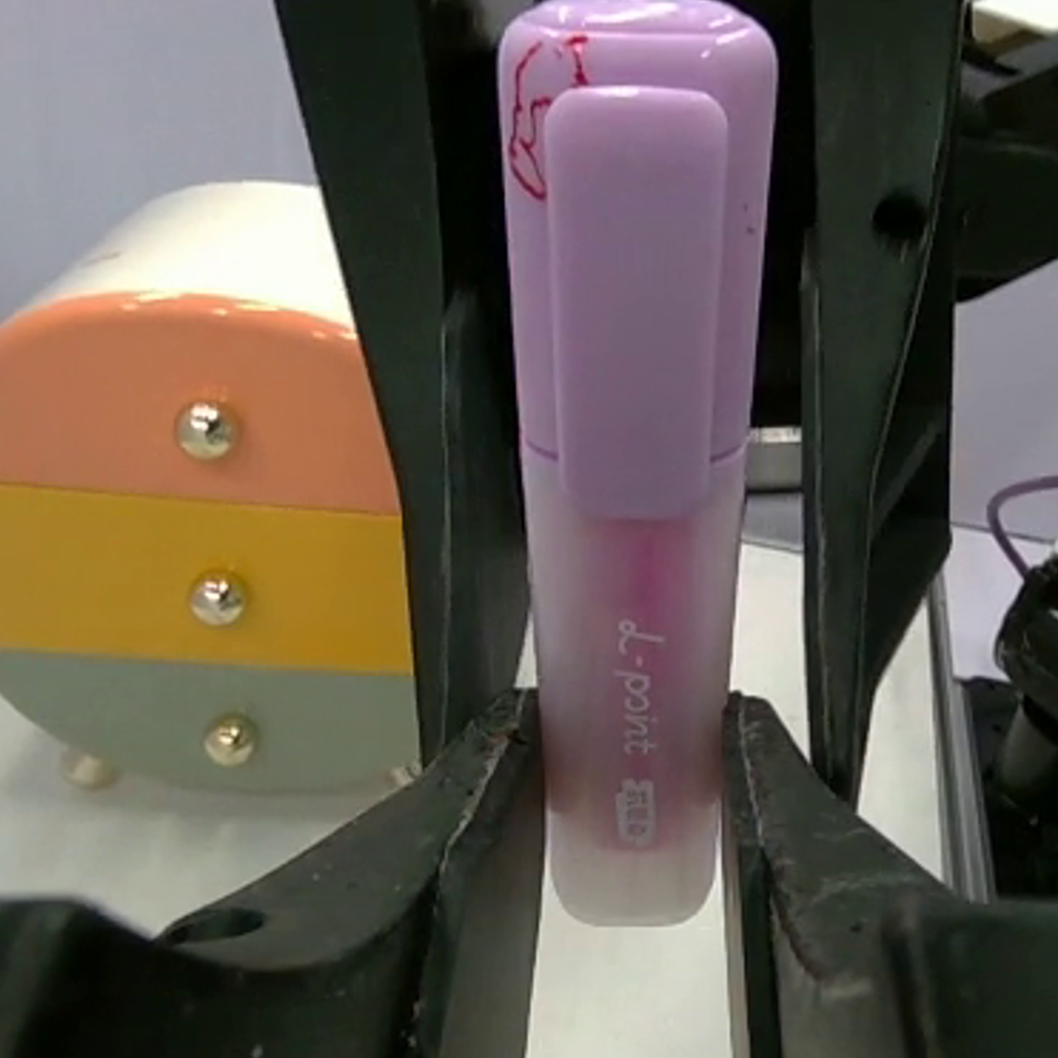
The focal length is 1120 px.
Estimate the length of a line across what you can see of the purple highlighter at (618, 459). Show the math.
Physical size: about 2.2 cm
Opposite edges: (523, 459), (742, 459)
Apparent size = 742 - 523 = 219 px
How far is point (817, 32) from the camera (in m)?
0.15
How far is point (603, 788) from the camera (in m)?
0.14
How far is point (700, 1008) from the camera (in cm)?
48.1
